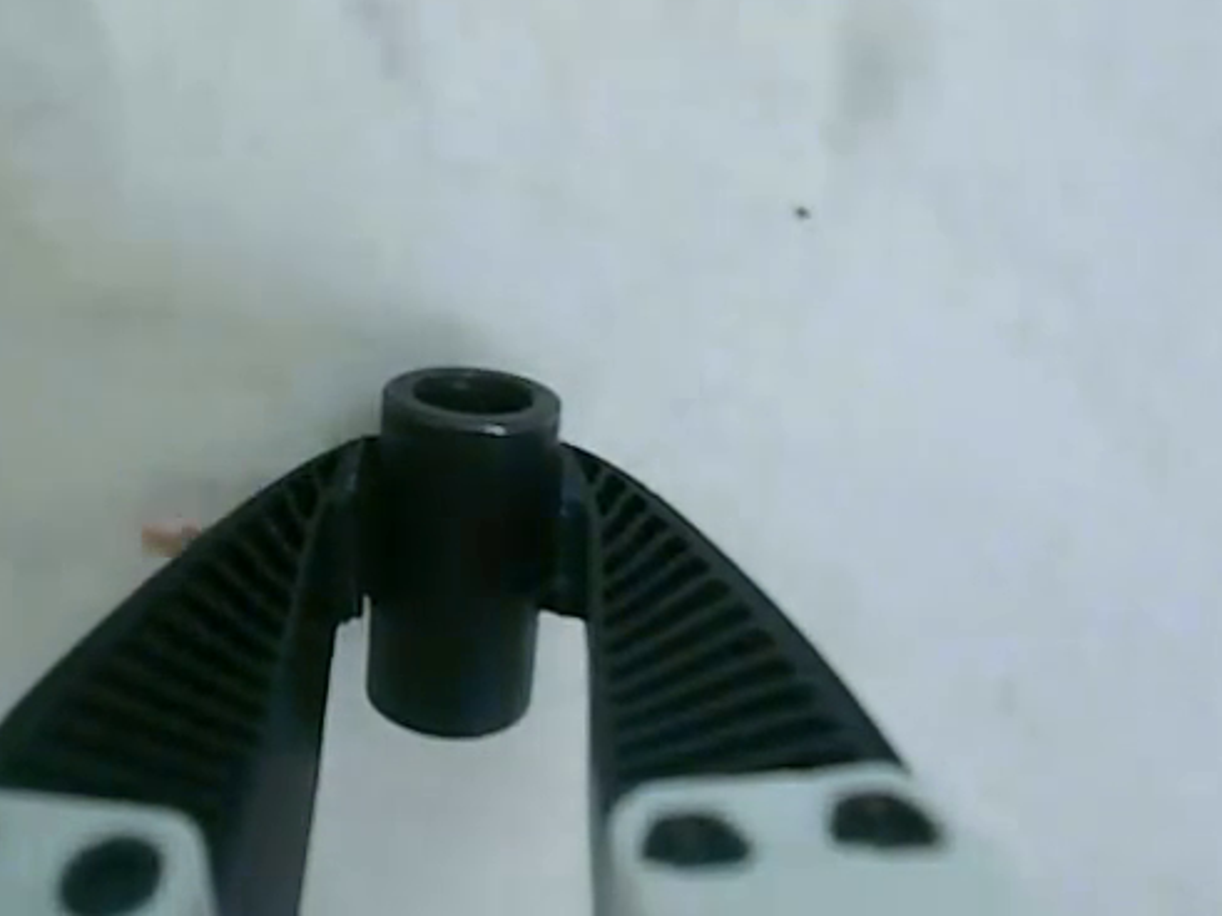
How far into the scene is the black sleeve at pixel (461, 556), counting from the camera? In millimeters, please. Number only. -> 121
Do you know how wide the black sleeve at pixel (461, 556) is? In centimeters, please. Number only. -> 2.1
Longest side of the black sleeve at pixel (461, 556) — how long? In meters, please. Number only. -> 0.042
